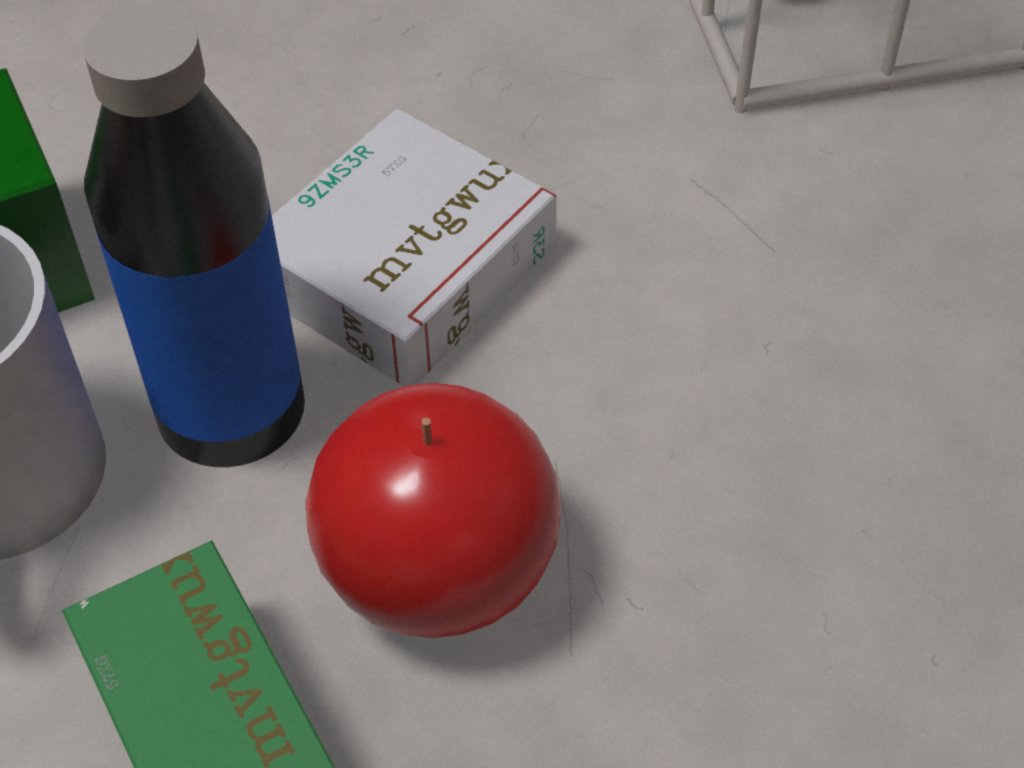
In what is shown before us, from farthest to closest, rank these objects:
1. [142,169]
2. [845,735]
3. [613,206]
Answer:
[613,206]
[845,735]
[142,169]

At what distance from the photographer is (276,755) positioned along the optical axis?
432 mm

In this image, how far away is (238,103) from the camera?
64.4 centimetres

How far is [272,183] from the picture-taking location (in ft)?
2.024

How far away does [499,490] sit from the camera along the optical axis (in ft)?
1.490

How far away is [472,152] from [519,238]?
0.138 ft

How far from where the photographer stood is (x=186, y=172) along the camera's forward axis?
1.442 feet

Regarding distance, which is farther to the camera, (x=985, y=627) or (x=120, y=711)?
(x=985, y=627)

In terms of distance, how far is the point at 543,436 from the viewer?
54.4 centimetres

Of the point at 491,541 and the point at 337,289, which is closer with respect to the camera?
the point at 491,541

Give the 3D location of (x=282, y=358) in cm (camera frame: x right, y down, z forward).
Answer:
(-7.3, -0.8, 51.6)

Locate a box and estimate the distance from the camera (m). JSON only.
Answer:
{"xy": [409, 245], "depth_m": 0.559}

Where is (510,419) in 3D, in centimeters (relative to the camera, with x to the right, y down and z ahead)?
(0.0, 1.0, 47.4)

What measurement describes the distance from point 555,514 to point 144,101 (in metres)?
0.165

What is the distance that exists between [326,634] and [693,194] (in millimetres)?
226

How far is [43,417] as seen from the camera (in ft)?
1.589

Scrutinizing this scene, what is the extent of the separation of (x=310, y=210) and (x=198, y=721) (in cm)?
20.2

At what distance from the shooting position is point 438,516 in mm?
448
